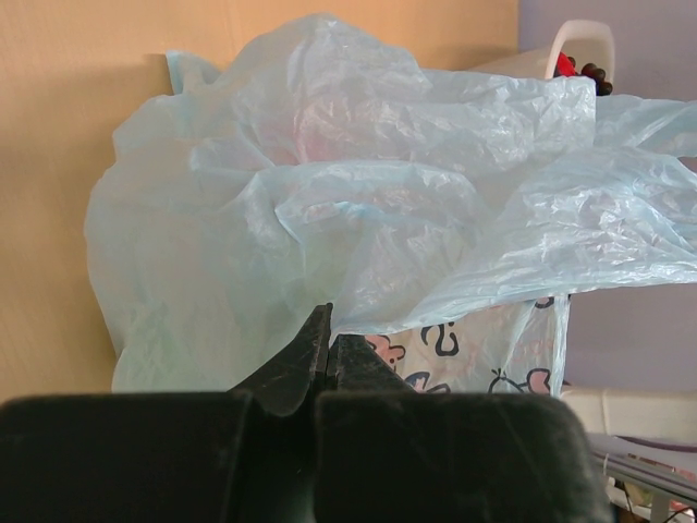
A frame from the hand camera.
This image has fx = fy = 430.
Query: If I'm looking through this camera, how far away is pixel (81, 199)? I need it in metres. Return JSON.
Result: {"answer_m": 0.250}
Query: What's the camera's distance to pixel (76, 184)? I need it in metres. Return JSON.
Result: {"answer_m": 0.247}
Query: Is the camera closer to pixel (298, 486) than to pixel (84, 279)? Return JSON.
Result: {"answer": true}
